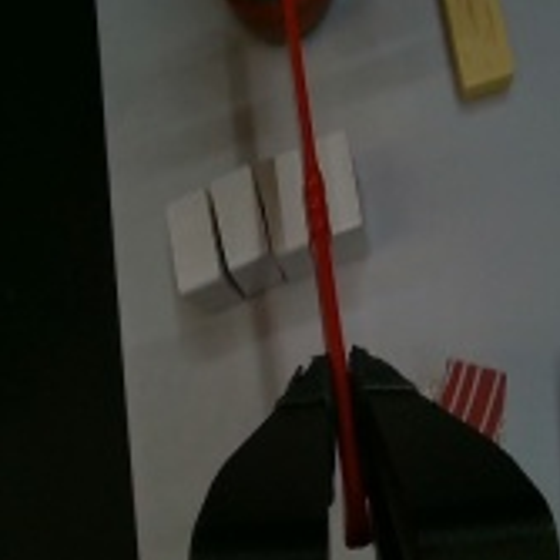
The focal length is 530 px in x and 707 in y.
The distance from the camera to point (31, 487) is 11.4 in.
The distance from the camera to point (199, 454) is 10.6 in.
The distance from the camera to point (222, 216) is 9.9 in.
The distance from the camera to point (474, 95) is 10.4 in.
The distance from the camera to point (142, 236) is 12.0 in.
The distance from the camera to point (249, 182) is 9.8 in.
